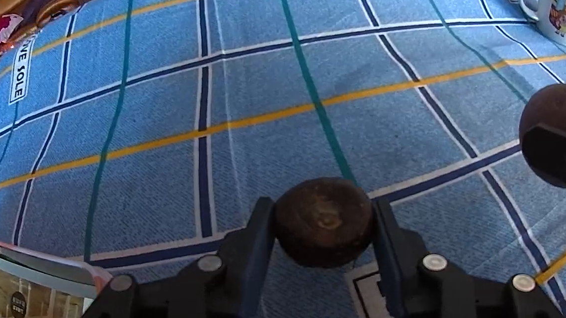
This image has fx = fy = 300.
The smaller fruit has a depth from the camera of 10.2 centimetres.
To grasp the smaller fruit, the gripper must open about 3.5 centimetres.
